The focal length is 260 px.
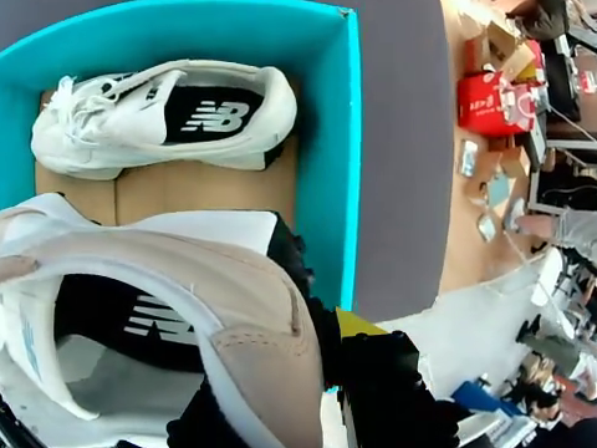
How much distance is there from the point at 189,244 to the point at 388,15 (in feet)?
1.272

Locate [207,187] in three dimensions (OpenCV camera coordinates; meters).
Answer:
(-0.097, -0.038, 0.266)

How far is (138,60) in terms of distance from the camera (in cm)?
18.5

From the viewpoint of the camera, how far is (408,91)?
30.0 cm

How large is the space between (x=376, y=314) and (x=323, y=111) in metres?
0.291

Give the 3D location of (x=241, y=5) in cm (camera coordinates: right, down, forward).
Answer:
(-4.0, -14.0, 12.5)

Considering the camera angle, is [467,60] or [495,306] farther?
[495,306]

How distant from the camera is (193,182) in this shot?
262 millimetres

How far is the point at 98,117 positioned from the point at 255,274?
187mm

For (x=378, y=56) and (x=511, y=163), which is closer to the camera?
(x=378, y=56)

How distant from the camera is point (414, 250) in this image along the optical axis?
35.1 cm

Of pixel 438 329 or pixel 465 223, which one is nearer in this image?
pixel 465 223

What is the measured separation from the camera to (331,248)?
190mm

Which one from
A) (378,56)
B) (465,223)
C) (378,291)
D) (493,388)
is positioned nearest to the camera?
(378,56)

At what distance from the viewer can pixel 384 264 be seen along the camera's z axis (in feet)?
1.128

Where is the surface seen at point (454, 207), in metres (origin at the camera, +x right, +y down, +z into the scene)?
(0.860, -0.083, 1.272)

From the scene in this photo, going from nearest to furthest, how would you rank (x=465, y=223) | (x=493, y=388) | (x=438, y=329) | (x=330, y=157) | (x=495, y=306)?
(x=330, y=157) < (x=465, y=223) < (x=438, y=329) < (x=495, y=306) < (x=493, y=388)

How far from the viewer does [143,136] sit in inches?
5.96

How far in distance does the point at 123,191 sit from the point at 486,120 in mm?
1444

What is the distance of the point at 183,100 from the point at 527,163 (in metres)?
1.588

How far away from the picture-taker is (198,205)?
26.8cm

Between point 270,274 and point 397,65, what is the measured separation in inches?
13.16

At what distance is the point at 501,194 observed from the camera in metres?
1.144
